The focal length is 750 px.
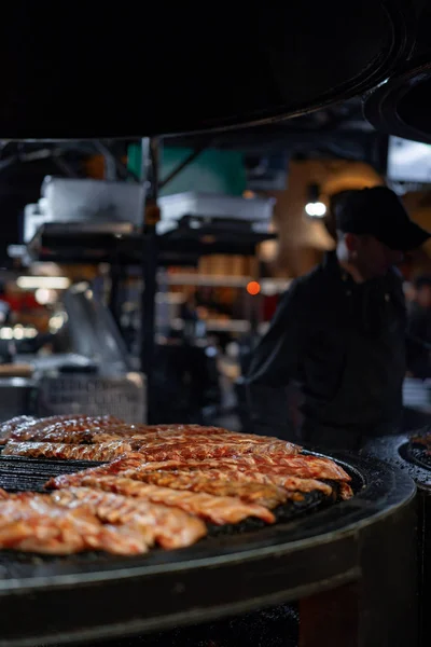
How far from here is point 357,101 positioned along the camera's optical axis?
7.70m

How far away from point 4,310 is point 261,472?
11.8m

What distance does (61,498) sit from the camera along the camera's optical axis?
240 centimetres

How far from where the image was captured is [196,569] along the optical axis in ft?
6.33

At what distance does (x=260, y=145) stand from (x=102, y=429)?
18.2 feet

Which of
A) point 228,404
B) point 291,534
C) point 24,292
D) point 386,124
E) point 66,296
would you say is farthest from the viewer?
point 24,292

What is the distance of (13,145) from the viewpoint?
28.1 ft

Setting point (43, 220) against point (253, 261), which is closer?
point (43, 220)

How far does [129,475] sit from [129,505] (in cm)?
44

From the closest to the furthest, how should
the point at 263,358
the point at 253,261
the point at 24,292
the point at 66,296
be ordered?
1. the point at 263,358
2. the point at 66,296
3. the point at 253,261
4. the point at 24,292

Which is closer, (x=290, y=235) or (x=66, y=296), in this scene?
(x=66, y=296)

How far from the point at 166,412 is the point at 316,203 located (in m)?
4.21

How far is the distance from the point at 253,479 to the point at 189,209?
15.8ft

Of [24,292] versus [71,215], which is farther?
[24,292]

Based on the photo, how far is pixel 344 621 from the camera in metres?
2.38

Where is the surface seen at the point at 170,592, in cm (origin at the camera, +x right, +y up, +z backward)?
(-11, -68, -191)

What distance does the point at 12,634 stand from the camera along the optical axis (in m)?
1.80

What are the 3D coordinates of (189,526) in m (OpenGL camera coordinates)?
(-0.08, -0.58, -2.16)

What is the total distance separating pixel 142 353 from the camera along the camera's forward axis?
796cm

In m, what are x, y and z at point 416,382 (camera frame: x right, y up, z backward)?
(2.66, -0.78, -9.96)

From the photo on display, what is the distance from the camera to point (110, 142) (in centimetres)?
805

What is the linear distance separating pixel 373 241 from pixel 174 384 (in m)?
5.24

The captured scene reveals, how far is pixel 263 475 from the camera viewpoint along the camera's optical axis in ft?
8.99
